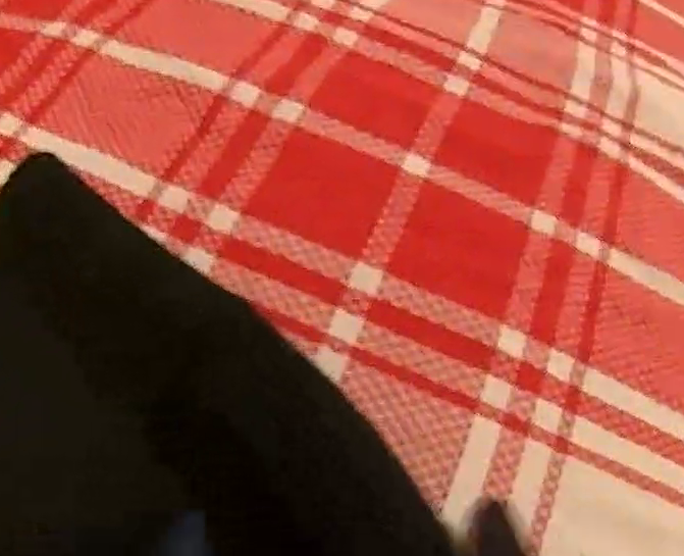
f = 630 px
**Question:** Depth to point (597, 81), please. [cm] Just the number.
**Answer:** 18.1

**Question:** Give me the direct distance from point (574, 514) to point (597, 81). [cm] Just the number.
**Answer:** 13.5

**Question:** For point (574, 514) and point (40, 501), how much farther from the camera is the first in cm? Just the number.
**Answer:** 2.3

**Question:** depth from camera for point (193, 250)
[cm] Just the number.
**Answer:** 13.0

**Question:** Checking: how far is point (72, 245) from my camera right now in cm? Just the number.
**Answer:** 11.7

